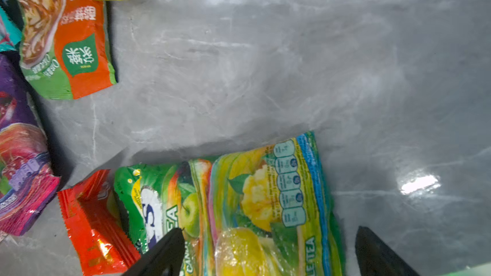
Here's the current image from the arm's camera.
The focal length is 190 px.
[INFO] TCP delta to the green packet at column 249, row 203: left by 0.9 cm; up by 0.6 cm; forward by 1.5 cm
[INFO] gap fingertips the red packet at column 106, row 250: 13.6 cm
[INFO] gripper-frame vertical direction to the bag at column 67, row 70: up
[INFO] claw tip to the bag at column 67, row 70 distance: 23.0 cm
